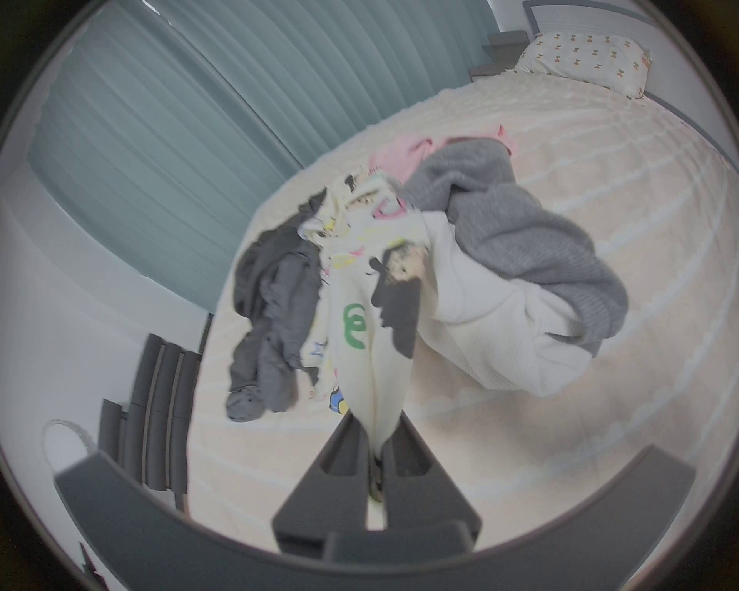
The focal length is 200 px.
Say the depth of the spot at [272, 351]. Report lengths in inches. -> 9.4 in
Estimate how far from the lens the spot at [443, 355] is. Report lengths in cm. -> 16.8 cm
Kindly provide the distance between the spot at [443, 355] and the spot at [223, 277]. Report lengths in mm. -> 1980 mm
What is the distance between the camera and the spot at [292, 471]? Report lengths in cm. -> 18.5 cm
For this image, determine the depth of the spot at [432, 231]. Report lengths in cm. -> 16.6 cm
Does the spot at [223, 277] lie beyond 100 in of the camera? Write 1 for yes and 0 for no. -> 0
